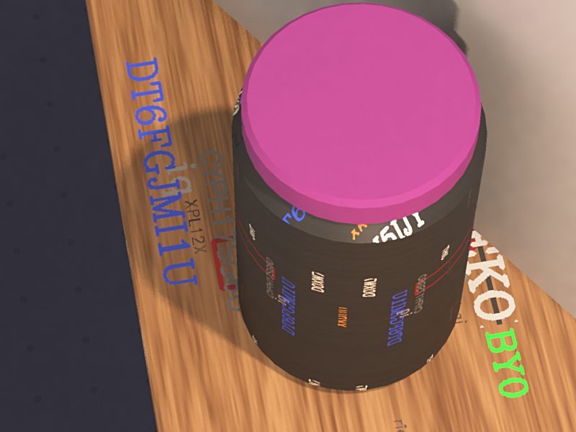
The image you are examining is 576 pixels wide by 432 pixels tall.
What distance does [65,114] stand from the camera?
1.732 m

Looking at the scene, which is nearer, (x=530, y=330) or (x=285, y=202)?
(x=285, y=202)

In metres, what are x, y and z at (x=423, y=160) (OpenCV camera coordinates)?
(0.044, -0.018, 0.713)

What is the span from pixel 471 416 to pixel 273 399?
0.248ft

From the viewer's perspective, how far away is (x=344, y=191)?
2.321 feet

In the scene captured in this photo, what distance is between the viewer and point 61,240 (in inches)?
66.07

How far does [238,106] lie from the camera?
2.441 ft

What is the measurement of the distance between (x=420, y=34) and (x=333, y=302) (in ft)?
0.325

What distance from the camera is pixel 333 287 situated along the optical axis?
752mm

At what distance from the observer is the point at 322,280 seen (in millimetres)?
749

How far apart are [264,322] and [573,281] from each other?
0.392 feet

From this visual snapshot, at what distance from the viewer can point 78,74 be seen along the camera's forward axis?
5.740 feet

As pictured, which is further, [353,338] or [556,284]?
[556,284]

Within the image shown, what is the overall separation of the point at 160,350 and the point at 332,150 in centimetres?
16.0

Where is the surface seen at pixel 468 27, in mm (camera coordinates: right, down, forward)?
(63, -66, 760)

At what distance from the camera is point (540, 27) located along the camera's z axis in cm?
72.1

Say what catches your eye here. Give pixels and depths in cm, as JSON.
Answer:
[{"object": "jar", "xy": [356, 193], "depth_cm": 70.7}]

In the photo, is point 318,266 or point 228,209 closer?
point 318,266
